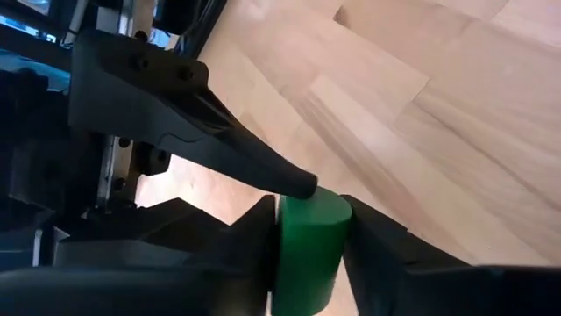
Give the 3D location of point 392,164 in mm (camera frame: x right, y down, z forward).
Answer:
(84, 3, 218)

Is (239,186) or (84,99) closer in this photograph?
(84,99)

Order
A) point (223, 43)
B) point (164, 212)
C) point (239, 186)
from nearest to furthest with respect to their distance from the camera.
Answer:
1. point (164, 212)
2. point (239, 186)
3. point (223, 43)

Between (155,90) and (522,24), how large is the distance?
0.707 ft

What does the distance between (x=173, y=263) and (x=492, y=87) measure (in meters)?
0.207

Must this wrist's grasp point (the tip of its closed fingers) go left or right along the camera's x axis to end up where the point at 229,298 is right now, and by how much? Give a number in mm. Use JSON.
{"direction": "left", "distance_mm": 19}

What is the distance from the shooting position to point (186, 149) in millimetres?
92

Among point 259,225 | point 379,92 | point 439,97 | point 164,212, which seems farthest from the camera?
point 379,92

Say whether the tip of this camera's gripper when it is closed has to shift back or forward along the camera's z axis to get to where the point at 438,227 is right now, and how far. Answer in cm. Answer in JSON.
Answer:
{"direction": "forward", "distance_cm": 7.7}

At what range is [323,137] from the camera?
270 millimetres

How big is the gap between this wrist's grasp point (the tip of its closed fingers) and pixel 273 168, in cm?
2.7

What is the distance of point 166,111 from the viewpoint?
0.293 ft

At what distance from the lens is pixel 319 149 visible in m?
0.272

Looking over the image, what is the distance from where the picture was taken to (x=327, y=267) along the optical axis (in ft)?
0.291

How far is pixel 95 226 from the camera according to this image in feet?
0.375

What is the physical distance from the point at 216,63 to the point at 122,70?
1.269 ft

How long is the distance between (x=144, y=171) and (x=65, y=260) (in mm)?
51

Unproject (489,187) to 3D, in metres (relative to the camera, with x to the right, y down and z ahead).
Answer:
(0.126, 0.016, 0.171)

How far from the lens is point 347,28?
27.3 centimetres

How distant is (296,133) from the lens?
0.297 m

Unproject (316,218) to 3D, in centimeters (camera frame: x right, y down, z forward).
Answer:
(1.0, 1.7, 8.6)

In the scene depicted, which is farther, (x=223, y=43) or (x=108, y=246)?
(x=223, y=43)

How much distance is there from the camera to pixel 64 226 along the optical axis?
113 millimetres

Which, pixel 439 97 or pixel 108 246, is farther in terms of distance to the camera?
pixel 439 97

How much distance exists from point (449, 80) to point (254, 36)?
10.60 inches

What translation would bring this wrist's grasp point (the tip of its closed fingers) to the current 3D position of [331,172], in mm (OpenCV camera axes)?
(34, -9, 146)
